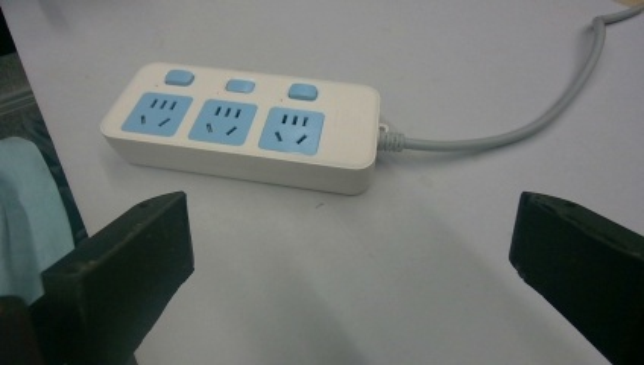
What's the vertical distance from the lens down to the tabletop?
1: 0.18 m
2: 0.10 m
1
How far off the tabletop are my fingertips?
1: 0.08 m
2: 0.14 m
1
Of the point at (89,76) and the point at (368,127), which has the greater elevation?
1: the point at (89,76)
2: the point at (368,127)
2
